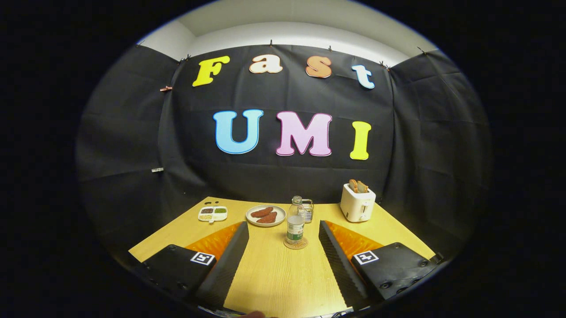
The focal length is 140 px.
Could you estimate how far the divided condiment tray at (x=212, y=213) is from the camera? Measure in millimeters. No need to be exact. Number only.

641

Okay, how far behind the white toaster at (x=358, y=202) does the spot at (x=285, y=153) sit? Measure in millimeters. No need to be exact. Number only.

303

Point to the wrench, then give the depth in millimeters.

not found

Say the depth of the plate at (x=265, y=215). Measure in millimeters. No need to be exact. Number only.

694

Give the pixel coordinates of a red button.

can't see any red button

